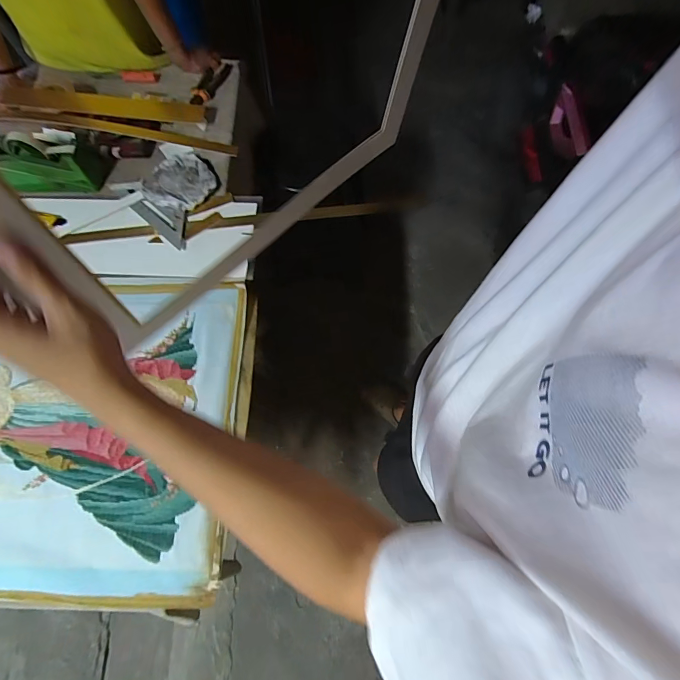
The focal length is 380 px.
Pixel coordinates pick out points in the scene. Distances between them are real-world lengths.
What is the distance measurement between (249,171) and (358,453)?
3.497 ft

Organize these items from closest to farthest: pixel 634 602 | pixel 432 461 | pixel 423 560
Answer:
pixel 634 602, pixel 423 560, pixel 432 461

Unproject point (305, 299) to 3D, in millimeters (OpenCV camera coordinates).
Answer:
(-138, -165, 1539)

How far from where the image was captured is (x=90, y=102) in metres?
0.927

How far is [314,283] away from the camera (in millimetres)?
1545

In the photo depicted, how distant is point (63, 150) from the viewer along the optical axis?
798mm

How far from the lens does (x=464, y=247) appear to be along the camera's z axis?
1.600 meters

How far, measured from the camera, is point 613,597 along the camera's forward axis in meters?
0.153

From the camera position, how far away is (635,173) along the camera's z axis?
0.275 m

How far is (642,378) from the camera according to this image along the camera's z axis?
7.10 inches

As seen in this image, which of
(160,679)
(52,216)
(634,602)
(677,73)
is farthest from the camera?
(160,679)

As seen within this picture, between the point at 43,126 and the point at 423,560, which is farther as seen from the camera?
the point at 43,126

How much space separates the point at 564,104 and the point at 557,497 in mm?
1495

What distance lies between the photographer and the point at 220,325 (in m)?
0.748

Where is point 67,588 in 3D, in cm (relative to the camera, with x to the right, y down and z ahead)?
(-44.1, 40.2, 61.9)

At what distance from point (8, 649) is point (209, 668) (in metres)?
0.612

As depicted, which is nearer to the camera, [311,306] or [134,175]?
[134,175]

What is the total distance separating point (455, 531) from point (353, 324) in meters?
1.358

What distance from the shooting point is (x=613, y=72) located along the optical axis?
4.186 ft

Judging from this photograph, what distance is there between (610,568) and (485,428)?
0.171 metres

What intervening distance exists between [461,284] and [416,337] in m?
0.329

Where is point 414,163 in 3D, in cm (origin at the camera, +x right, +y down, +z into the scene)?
(37.9, -89.5, 193.5)

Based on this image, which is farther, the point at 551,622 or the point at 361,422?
the point at 361,422
